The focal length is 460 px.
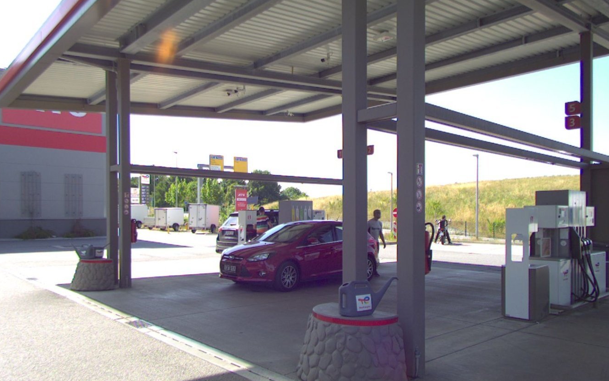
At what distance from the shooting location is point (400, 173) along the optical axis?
448cm

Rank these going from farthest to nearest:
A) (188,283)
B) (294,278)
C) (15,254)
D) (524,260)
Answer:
1. (15,254)
2. (188,283)
3. (294,278)
4. (524,260)

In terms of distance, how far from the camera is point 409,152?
4.40 metres

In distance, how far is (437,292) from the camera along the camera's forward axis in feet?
31.6

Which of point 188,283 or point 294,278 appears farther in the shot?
point 188,283

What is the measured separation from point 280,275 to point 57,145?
75.7ft

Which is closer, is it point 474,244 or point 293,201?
point 293,201

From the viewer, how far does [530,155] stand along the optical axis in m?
8.26

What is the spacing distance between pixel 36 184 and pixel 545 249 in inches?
1049

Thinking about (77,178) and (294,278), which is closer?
(294,278)

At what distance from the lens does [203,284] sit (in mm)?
10013

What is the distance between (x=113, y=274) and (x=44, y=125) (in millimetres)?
21226

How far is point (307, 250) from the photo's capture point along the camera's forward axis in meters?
9.73

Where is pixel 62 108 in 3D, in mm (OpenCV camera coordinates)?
(-7471, -2452, 13852)

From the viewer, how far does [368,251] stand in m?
4.91

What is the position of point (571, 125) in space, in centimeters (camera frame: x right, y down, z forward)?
(605, -140, 1088)

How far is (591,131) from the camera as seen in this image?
1054cm

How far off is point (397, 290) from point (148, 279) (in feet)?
18.8

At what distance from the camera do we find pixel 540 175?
6892 cm

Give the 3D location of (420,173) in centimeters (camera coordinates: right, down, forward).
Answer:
(108, -15, 440)

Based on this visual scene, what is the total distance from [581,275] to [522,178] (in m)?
65.2

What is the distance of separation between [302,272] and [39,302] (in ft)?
16.2

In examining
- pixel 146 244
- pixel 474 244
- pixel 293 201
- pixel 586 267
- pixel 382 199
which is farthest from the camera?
pixel 382 199
